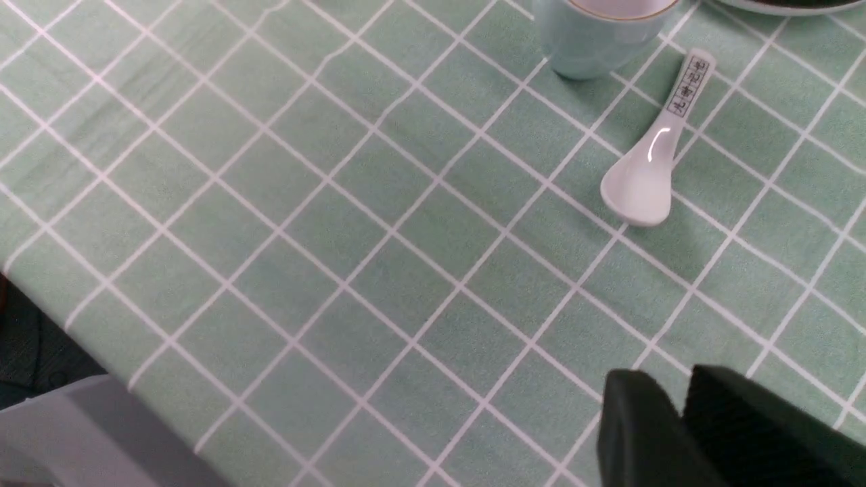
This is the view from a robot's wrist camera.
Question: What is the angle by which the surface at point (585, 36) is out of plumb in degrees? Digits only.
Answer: 8

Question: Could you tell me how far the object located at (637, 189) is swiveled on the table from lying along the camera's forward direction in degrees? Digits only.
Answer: 36

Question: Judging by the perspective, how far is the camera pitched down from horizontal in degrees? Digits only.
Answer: 73

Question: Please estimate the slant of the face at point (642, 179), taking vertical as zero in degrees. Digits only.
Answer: 68

